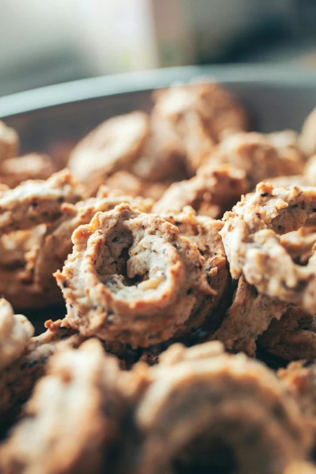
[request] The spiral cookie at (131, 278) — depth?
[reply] ~195 millimetres
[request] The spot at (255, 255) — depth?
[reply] ~175 millimetres
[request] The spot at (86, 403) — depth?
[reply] ~148 millimetres
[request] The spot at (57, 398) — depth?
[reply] ~153 millimetres
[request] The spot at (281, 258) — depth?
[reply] ~173 millimetres
